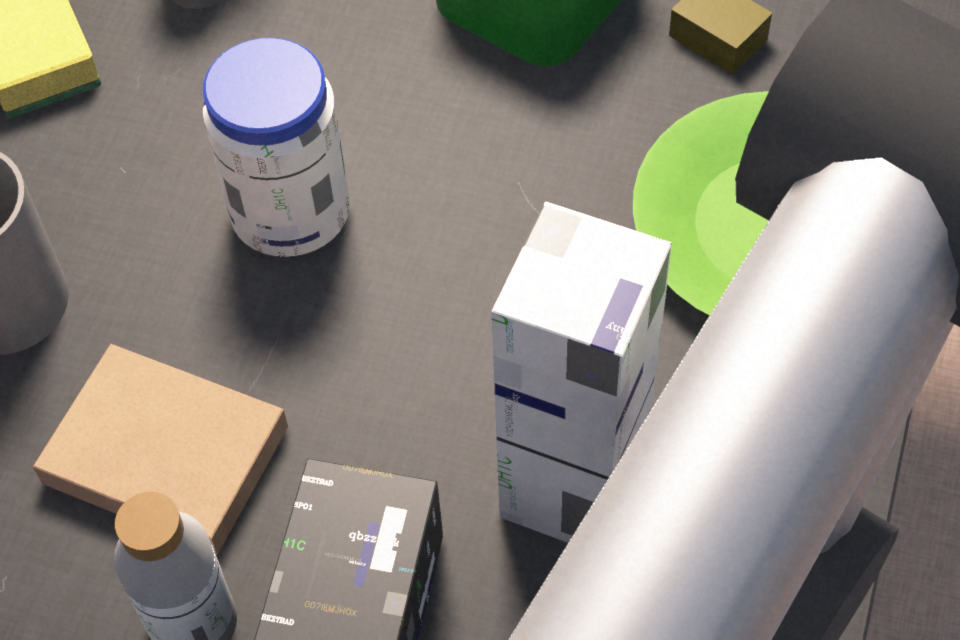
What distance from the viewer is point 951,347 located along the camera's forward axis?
168.8 centimetres

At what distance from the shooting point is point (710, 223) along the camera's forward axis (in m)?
1.019

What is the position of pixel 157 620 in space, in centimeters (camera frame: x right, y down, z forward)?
(-15.9, 14.8, 83.6)

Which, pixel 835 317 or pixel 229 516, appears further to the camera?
pixel 229 516

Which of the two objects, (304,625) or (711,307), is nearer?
(304,625)

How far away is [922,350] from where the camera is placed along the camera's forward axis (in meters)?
0.558

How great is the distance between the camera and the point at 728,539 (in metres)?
0.511

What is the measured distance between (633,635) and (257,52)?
534 mm

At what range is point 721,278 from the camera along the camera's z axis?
0.995 meters

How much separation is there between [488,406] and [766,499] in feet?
1.480

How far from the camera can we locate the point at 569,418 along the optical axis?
0.796 m

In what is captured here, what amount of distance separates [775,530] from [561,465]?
0.328 metres

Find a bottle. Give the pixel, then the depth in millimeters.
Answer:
[171,572], 804 millimeters

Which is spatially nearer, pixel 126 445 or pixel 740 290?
pixel 740 290

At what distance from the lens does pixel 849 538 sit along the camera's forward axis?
0.700m

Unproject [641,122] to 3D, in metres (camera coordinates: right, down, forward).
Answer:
(0.102, -0.124, 1.065)

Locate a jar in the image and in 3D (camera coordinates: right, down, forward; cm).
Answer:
[276,146], at (-11.2, -9.5, 92.8)

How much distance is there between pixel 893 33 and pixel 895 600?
1065 millimetres

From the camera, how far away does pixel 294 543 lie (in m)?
0.845
